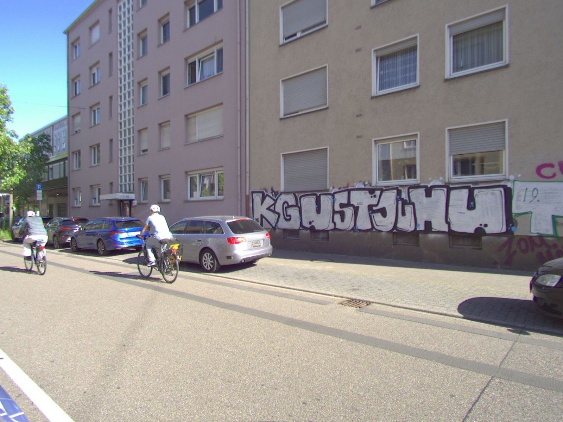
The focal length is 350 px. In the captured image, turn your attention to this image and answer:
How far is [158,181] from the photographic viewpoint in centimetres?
1877

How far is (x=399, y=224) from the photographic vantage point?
10.5 metres

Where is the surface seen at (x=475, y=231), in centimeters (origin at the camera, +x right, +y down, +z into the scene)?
(500, 51, 929)

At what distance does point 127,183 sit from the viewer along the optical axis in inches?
832

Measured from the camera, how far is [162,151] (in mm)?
18357

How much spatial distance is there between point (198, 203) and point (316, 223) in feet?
21.7

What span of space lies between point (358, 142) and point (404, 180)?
1.91 m

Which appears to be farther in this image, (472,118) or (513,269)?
(472,118)

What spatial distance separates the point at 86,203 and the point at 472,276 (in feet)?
81.5

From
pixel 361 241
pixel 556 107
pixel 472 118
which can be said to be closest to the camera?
pixel 556 107

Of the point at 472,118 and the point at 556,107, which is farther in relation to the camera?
the point at 472,118

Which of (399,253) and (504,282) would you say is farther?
(399,253)

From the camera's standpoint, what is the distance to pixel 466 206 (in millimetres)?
9387

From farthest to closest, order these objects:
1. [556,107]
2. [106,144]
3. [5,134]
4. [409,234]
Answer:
[5,134]
[106,144]
[409,234]
[556,107]

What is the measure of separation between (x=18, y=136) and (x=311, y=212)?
24334 mm

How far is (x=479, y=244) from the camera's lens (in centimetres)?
935

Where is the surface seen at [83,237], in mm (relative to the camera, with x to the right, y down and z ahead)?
(-8180, 1045, 14158)

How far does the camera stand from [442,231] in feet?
32.1

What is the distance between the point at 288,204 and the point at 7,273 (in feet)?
29.5

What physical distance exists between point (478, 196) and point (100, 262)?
1185 centimetres

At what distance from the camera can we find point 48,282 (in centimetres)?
818

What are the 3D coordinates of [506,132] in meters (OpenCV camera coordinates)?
(5.53, -1.88, 8.91)

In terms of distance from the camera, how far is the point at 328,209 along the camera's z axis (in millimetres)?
12013
